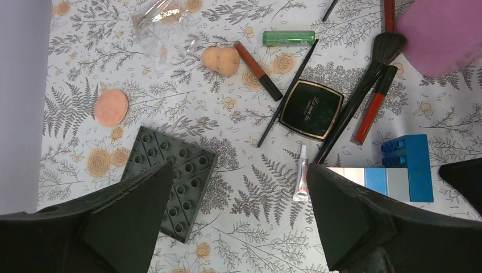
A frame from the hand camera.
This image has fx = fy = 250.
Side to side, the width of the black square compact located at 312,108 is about 6.5 centimeters.
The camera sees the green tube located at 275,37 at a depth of 32.6 centimeters.
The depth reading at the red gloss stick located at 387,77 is 29.2 centimeters.
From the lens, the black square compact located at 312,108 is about 30.0 centimeters away.
